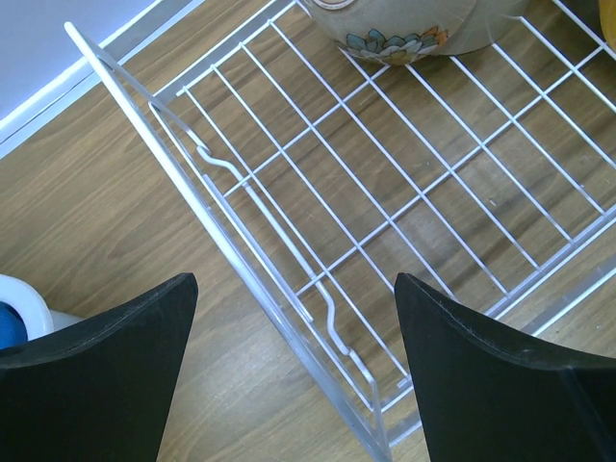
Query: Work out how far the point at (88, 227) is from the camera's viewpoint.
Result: It's about 0.32 metres away.
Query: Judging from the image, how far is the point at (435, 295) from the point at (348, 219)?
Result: About 0.18 metres apart.
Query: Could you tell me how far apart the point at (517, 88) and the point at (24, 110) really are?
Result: Looks like 0.44 metres.
